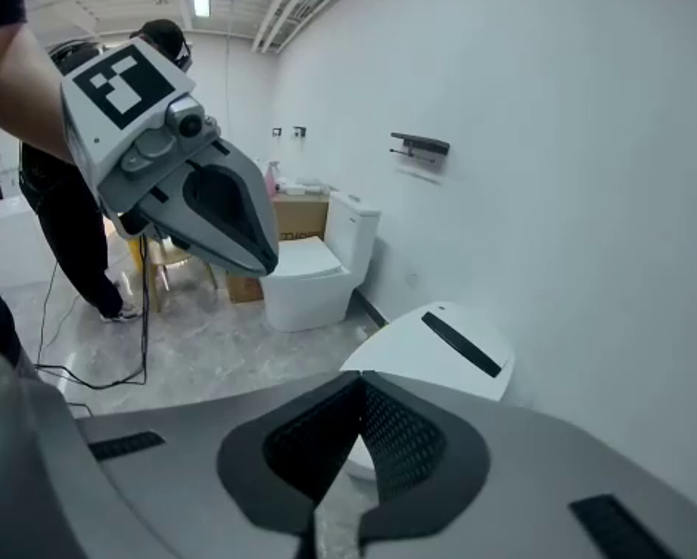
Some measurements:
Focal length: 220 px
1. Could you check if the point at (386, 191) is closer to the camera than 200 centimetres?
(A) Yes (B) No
(A)
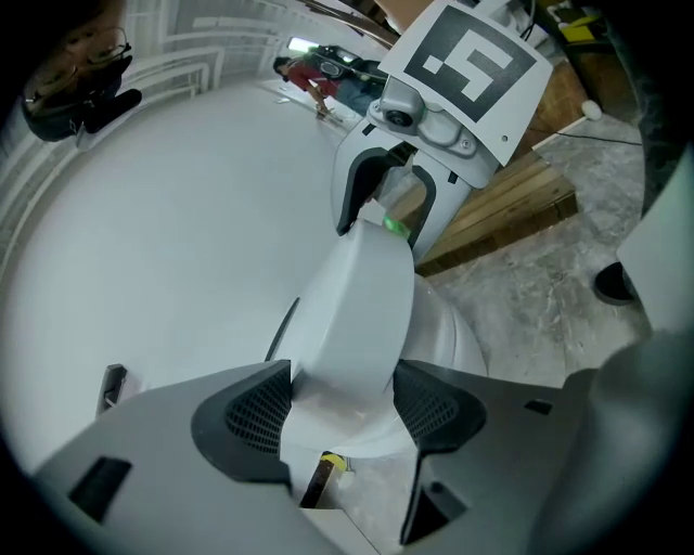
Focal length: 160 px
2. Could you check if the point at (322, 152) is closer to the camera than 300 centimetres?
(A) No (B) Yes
(B)
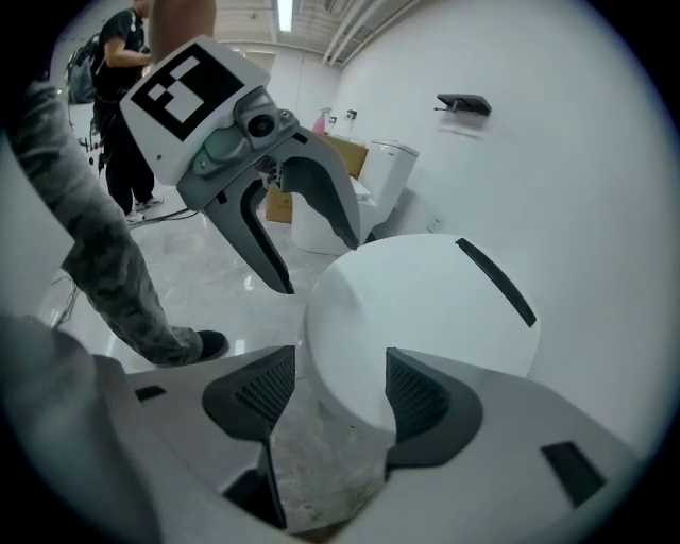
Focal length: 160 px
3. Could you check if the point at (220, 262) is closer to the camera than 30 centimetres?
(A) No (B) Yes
(A)
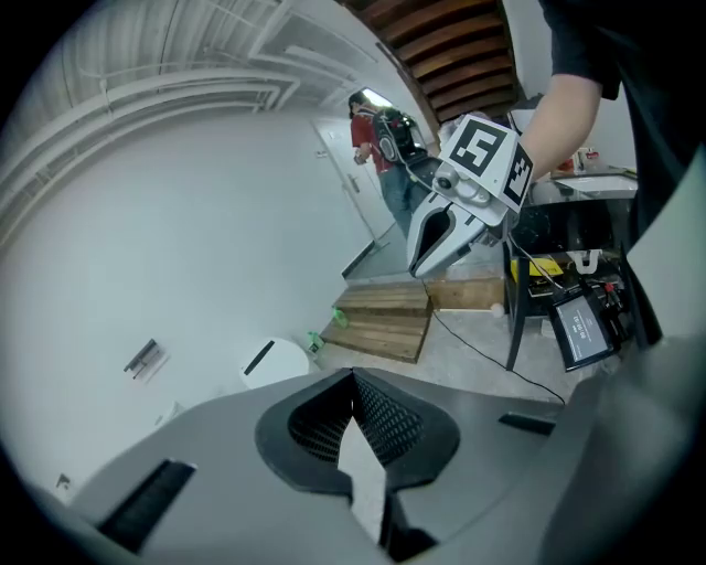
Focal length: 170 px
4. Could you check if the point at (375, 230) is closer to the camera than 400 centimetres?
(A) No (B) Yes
(B)
